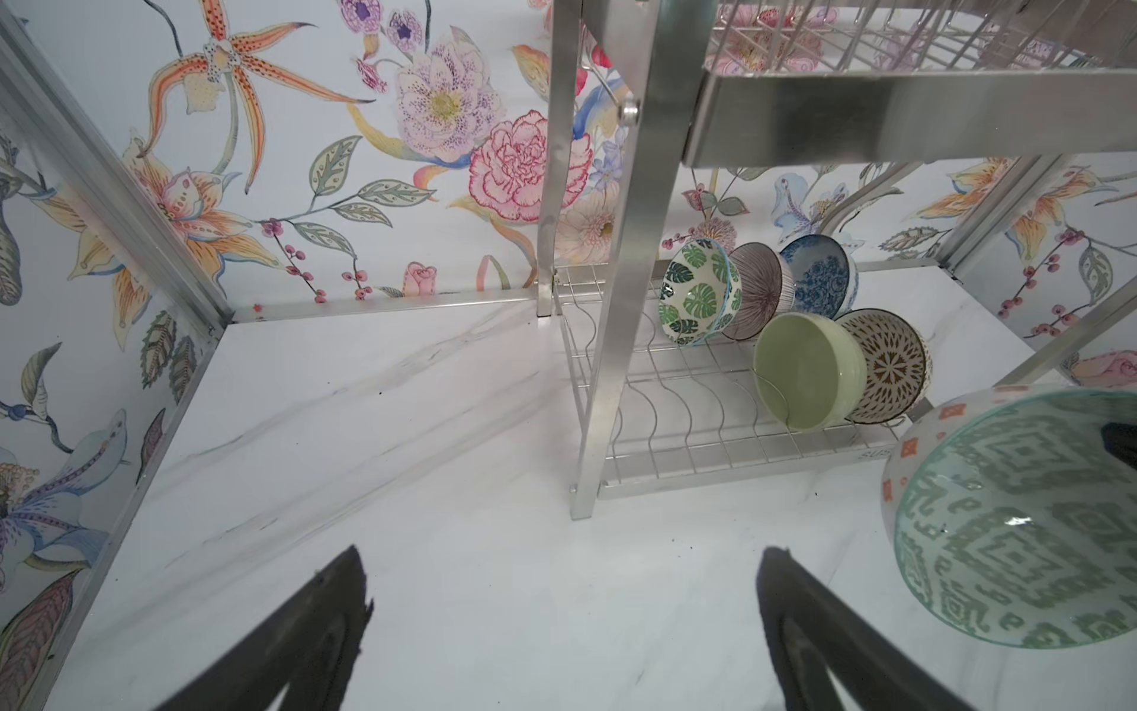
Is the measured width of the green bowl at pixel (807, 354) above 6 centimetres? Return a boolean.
True

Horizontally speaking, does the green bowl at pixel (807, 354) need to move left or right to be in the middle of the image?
Left.

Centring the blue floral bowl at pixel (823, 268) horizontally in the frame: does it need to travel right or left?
Left.

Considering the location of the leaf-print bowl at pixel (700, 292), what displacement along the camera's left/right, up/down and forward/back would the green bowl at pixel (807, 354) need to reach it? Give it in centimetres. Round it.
Left 6 centimetres, then up 7 centimetres, then forward 13 centimetres.

